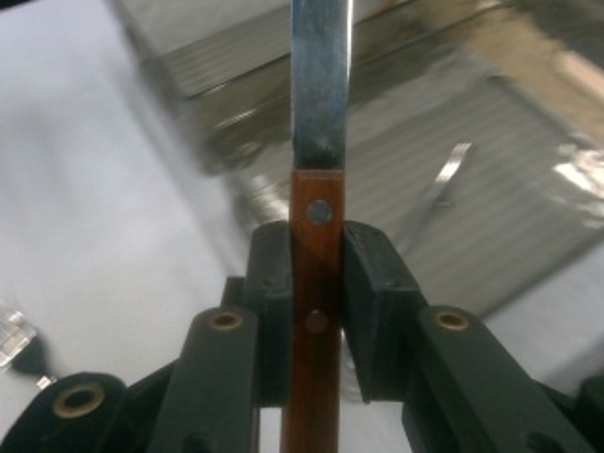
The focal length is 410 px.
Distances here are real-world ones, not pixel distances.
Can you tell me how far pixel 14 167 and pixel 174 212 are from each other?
13.9cm

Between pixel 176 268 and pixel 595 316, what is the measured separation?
0.835 ft

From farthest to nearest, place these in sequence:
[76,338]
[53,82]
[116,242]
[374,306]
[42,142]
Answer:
1. [53,82]
2. [42,142]
3. [116,242]
4. [76,338]
5. [374,306]

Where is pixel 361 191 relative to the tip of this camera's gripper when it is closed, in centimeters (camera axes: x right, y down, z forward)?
(3.9, -3.1, 17.9)

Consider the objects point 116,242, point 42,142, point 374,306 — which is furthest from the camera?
point 42,142

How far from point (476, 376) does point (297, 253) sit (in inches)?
1.67

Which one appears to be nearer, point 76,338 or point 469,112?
point 76,338

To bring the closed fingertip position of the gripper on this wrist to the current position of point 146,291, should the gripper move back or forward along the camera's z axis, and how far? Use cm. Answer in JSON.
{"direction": "forward", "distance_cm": 14.1}

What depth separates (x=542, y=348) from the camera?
23.9 centimetres

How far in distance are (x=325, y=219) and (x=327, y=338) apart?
26 mm

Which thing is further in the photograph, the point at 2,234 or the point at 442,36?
the point at 442,36

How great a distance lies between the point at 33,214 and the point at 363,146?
246mm

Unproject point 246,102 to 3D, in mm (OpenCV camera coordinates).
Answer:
(-35, -78, 257)

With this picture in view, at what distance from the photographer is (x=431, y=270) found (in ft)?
0.858

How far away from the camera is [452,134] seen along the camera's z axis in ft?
1.041

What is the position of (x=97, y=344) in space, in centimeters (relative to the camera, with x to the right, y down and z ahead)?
(-12.2, 7.0, 23.7)

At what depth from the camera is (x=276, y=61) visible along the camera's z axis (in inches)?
9.74

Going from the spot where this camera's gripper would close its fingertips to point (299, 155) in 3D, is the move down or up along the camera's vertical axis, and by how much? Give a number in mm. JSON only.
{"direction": "up", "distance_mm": 22}

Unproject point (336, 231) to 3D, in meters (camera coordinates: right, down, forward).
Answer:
(0.007, 0.001, 0.088)

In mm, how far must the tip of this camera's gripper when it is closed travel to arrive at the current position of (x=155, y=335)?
167

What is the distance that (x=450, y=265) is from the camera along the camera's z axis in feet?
0.864

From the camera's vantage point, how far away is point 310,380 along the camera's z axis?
0.089 m

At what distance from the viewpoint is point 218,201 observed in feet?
0.946

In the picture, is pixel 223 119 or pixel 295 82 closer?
pixel 295 82

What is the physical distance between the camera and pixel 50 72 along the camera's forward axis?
35.5 cm

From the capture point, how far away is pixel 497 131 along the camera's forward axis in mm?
318

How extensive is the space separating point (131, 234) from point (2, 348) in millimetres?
100
